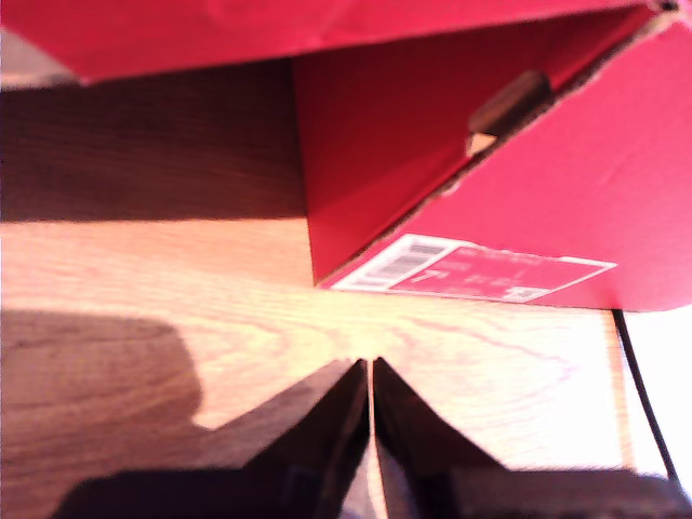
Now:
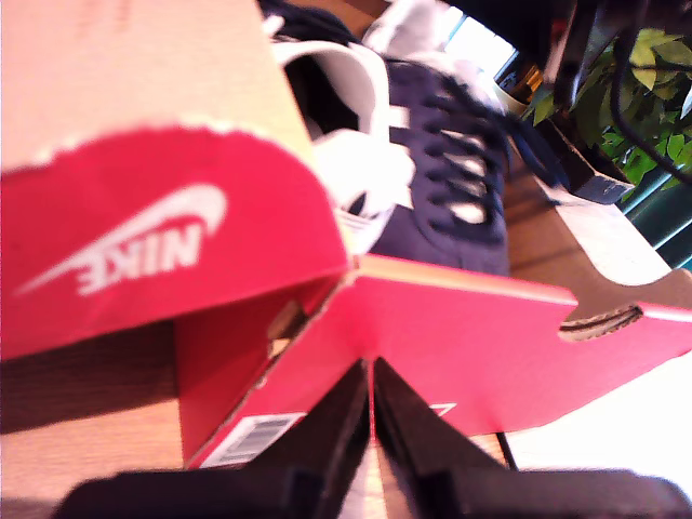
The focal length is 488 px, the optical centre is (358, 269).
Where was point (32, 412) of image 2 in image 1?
[148, 190]
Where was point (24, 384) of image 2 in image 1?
[138, 158]
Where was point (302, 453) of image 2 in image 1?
on the gripper
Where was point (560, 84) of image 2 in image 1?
out of view
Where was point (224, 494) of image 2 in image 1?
on the gripper
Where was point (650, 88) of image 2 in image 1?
out of view
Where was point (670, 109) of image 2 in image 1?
out of view
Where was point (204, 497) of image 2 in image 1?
on the gripper
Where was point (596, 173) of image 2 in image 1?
out of view
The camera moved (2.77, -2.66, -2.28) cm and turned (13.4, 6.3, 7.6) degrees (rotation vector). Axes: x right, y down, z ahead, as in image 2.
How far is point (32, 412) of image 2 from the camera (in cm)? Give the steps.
Same point in image 1: (148, 190)
Lens distortion: small
Corrected for the turn = (148, 190) rotated by (-13.4, -6.3, -7.6) degrees = (80, 337)
Parallax in y = 337 - 412 = -75 px
Pixels from centre = 337 - 269 = 68 px
Depth = (focal length * move down - pixels from centre * move ahead) / parallax = (488 * (-2.66) - 68 * (-2.28)) / (-75) = (-1298.08 - (-155.04)) / (-75) = -1143.04 / (-75) = 15.2 cm
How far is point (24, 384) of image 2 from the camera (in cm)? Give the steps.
Same point in image 1: (138, 158)
Lens distortion: small
Corrected for the turn = (138, 158) rotated by (-13.4, -6.3, -7.6) degrees = (69, 305)
Parallax in y = 305 - 384 = -79 px
Pixels from centre = 305 - 269 = 36 px
Depth = (focal length * move down - pixels from centre * move ahead) / parallax = (488 * (-2.66) - 36 * (-2.28)) / (-79) = (-1298.08 - (-82.08)) / (-79) = -1216 / (-79) = 15.4 cm
